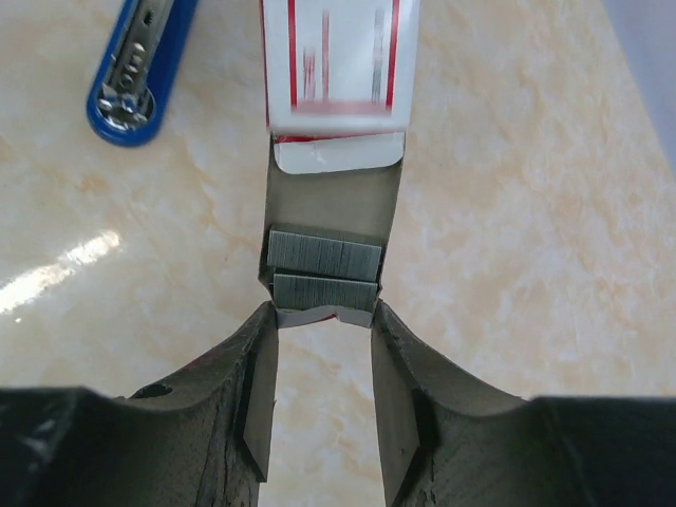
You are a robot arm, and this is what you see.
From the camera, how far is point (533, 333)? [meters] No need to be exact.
0.35 m

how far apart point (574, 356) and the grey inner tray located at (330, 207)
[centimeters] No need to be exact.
34 cm

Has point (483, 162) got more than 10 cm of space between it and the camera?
yep

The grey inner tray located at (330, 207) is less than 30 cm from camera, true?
yep

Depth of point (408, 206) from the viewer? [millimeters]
300 mm

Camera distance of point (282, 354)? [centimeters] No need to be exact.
25 cm

